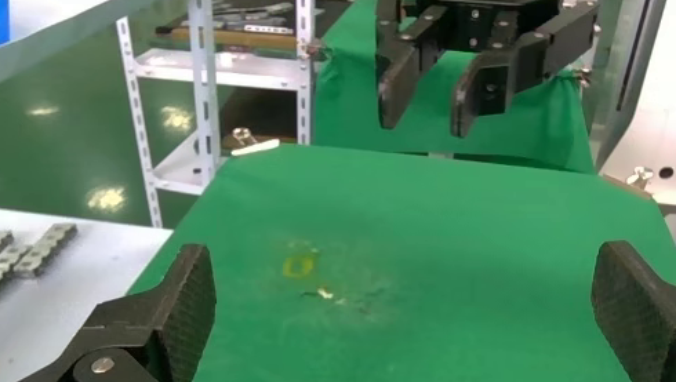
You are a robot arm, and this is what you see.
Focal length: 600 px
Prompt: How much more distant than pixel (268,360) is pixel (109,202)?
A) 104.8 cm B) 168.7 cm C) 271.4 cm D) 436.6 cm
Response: B)

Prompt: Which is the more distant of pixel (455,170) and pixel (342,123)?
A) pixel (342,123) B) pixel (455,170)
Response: A)

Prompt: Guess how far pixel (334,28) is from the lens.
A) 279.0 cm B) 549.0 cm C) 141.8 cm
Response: C)

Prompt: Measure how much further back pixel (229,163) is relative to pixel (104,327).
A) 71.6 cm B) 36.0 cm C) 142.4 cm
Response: A)

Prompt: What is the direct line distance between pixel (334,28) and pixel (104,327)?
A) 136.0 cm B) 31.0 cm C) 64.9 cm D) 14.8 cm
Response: A)

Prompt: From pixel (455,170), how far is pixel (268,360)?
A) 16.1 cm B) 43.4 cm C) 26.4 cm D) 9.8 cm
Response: B)

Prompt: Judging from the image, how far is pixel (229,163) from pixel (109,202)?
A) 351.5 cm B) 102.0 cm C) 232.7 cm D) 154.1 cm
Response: D)

